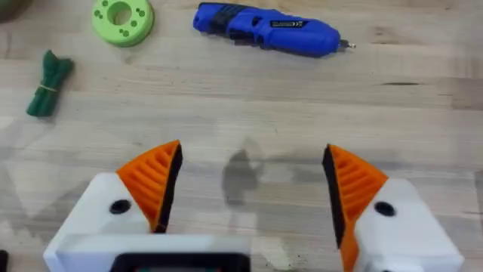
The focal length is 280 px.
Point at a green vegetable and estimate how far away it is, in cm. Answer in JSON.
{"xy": [49, 83], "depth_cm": 40.9}
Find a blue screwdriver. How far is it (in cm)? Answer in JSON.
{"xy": [263, 28], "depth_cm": 37.0}
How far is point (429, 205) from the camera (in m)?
0.372
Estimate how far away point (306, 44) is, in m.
0.371
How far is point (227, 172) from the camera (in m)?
0.396
